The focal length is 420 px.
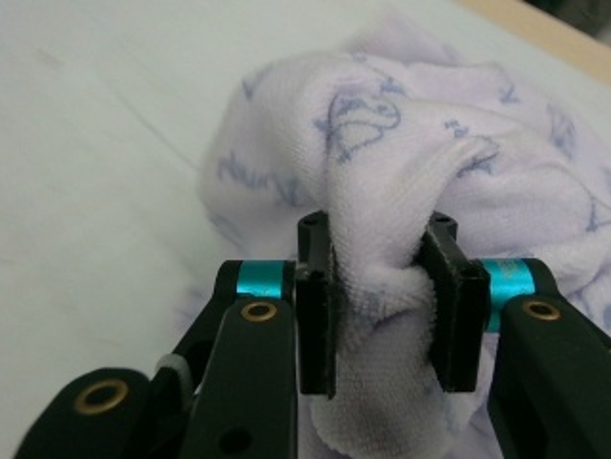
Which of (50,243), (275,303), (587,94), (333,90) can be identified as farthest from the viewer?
(587,94)

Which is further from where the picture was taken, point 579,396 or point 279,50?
point 279,50

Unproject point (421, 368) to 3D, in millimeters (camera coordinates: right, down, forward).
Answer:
(25, 30, 89)

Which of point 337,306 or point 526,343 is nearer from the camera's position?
point 526,343

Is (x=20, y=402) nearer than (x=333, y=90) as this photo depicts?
No

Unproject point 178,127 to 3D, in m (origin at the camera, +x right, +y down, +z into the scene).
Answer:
(-0.069, -0.056, 0.230)

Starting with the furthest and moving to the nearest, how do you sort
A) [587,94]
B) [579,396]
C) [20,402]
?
[587,94], [20,402], [579,396]

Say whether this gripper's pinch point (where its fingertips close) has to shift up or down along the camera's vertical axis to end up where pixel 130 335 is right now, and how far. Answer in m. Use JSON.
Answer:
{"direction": "down", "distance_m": 0.036}

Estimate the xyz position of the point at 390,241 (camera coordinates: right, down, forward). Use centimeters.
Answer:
(1.9, 0.3, 9.3)

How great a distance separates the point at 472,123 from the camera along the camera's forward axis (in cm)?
13.0

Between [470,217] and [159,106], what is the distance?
0.613 ft

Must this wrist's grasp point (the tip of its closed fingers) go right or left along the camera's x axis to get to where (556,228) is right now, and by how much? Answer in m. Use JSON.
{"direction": "right", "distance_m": 0.061}

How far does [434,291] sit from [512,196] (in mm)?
53

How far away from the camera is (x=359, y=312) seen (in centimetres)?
8.8

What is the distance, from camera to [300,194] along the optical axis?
136mm

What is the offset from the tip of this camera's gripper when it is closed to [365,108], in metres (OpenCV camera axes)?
(0.003, -0.043, 0.012)

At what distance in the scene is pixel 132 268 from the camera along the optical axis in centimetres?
18.5

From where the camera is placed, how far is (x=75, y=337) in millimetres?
169

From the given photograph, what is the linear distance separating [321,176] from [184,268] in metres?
0.095

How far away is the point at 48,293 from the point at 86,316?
0.021 m

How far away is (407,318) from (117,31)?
279 millimetres

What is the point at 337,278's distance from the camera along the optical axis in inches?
3.49

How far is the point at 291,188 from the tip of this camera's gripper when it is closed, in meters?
0.040

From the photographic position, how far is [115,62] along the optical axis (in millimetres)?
260

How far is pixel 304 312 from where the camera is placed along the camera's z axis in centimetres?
8.0

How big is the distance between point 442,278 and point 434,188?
0.027 meters

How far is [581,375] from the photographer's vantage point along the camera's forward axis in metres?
0.053
